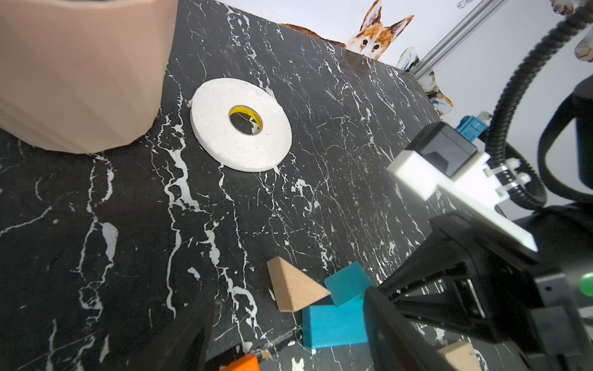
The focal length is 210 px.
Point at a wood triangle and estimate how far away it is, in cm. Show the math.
Pixel: (293, 287)
Endpoints: (277, 307), (302, 272)
Size in the image = √((302 - 277)² + (307 - 272)²) = 43 px
Physical size ≈ 3.7 cm
Distance = focal length × physical size / size in the image = 210 × 3.7 / 43 = 18.1 cm
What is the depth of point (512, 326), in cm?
12.9
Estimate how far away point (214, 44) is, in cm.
29.2
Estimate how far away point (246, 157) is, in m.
0.224
